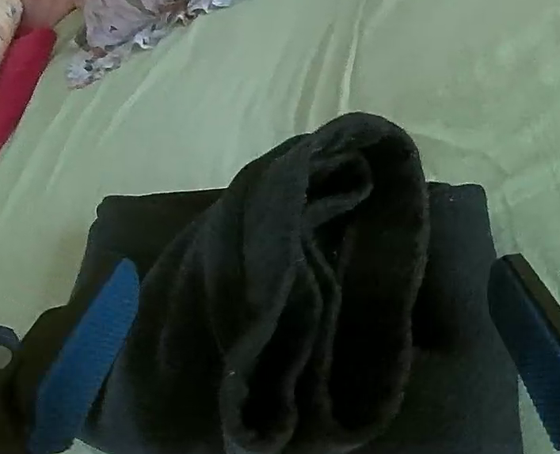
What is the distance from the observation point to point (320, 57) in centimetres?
37.6

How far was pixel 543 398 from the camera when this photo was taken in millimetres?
84

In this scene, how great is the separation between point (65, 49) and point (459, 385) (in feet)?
2.604

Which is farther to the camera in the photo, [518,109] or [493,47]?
[493,47]

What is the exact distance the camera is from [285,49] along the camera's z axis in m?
0.413

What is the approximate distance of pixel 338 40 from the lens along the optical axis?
371 mm

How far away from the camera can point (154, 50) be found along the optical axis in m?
0.551

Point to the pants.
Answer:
(318, 315)

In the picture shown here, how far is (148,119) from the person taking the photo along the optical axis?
47.0 cm

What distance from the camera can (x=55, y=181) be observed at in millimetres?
511

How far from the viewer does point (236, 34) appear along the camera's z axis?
46.9 centimetres

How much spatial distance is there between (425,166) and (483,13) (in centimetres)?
12.8

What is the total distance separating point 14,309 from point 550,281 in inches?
17.31

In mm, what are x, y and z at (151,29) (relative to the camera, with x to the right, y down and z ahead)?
(-169, -247, 574)

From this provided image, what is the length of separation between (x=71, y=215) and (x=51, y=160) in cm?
13.5

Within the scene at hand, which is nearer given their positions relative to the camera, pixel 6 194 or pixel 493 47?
pixel 493 47

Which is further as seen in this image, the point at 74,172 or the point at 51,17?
the point at 51,17

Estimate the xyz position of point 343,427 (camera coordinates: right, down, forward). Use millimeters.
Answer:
(18, 61, 138)
